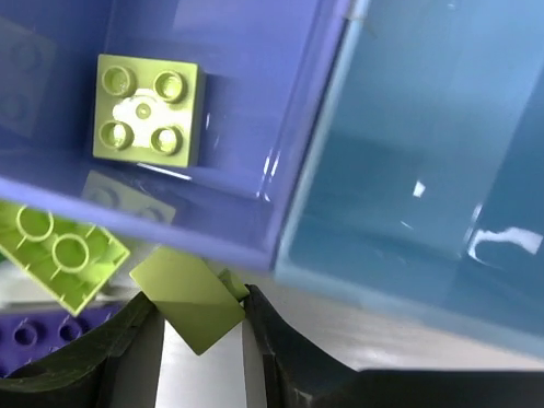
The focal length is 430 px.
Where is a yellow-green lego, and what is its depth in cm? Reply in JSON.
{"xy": [148, 98], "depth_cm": 13.4}
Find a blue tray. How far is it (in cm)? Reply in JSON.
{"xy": [262, 38], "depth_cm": 14.4}
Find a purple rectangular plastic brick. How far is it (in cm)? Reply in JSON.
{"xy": [2, 341], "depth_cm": 15.8}
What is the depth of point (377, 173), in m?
0.151
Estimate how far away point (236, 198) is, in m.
0.147
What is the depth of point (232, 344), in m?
0.170
